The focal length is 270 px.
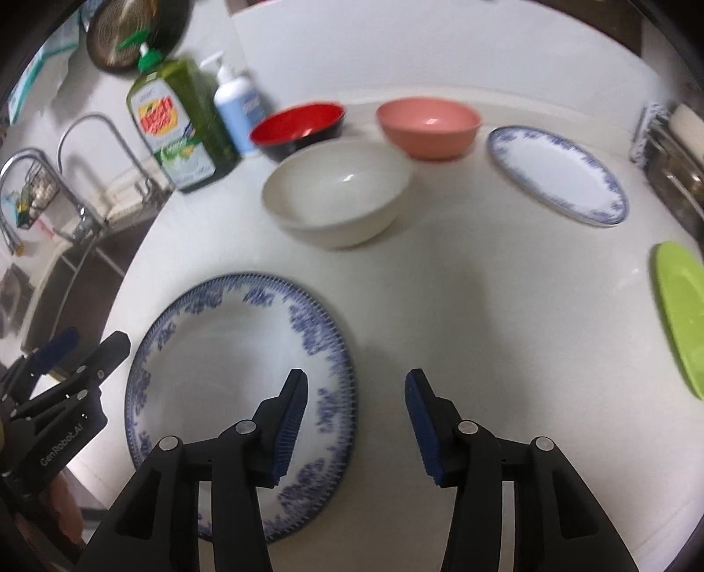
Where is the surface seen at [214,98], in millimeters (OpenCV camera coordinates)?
(-188, -271, 247)

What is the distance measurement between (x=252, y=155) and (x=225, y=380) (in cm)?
31.6

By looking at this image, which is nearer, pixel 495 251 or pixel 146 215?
pixel 495 251

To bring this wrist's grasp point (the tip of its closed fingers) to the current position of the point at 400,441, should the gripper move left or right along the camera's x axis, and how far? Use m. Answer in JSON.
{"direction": "right", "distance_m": 0.025}

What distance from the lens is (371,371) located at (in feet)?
0.55

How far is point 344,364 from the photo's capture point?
155 millimetres

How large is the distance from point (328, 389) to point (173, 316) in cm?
14.9

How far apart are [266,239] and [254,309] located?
82mm

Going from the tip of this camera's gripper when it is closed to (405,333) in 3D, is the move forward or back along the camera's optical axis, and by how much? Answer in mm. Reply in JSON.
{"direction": "forward", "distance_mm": 47}

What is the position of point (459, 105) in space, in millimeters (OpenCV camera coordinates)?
(128, -243, 252)

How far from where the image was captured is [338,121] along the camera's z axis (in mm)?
234

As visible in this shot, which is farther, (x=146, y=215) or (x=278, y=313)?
(x=146, y=215)

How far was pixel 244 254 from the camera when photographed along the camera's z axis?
23.7cm

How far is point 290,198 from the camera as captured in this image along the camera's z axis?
0.740ft

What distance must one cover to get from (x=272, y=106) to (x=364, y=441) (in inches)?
17.11

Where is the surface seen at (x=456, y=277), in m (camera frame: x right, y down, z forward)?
(0.075, -0.018, 0.191)

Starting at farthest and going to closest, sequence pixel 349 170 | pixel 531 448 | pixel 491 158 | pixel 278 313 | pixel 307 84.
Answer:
pixel 307 84 > pixel 491 158 > pixel 349 170 > pixel 278 313 > pixel 531 448

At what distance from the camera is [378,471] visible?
136 mm

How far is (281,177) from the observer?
0.715 ft

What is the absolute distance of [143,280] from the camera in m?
0.25

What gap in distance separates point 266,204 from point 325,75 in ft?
0.83

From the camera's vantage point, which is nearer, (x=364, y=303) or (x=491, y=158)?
(x=364, y=303)

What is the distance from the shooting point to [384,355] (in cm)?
17.1

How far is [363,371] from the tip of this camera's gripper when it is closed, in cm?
3.9

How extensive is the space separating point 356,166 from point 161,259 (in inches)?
9.78

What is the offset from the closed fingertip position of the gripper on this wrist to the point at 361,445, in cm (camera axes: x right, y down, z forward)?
(0.2, 4.8, 1.5)

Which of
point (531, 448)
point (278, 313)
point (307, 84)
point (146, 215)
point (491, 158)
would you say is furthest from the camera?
point (146, 215)
